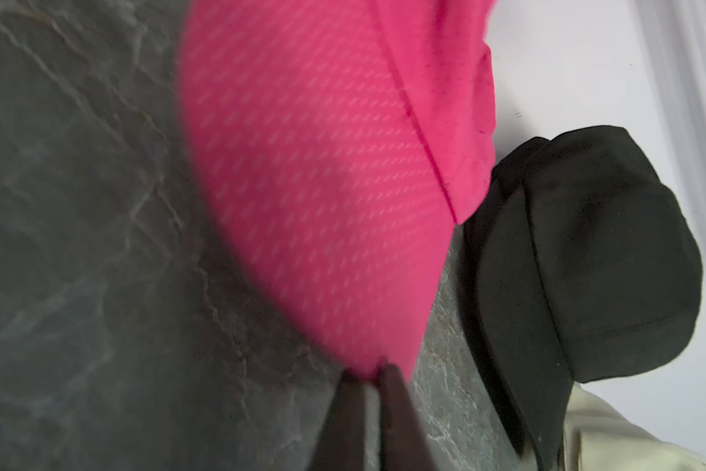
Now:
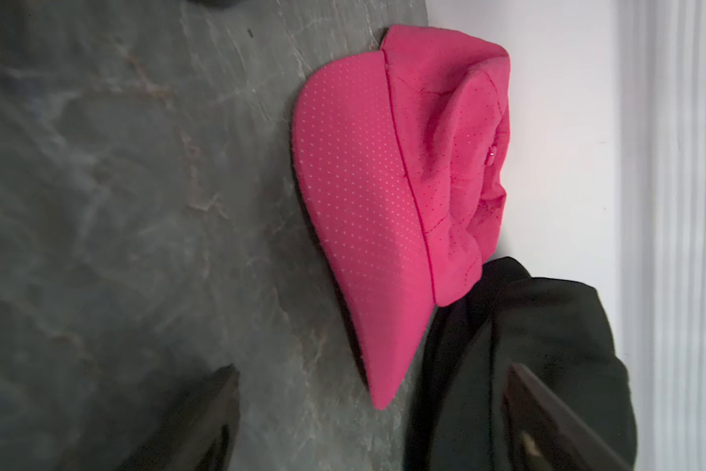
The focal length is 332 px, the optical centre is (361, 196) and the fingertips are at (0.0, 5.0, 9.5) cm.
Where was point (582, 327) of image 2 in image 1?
[613, 161]
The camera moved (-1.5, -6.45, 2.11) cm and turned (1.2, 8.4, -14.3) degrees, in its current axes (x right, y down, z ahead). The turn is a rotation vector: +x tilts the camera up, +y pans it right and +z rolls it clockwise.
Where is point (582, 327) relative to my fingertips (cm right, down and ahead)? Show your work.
In image 1: (613, 161)
Lens distortion: small, but non-square pixels can throw off triangulation
Depth by eye ~ 23.3 cm
Right of the camera ~ 15.5 cm
Down from the camera ~ 8.6 cm
From the fingertips = (right, down, depth) - fingertips = (15.5, 8.6, 23.3) - (0.0, 5.0, 9.5) = (15.5, 3.6, 13.8) cm
Is that point where the fingertips would close? no
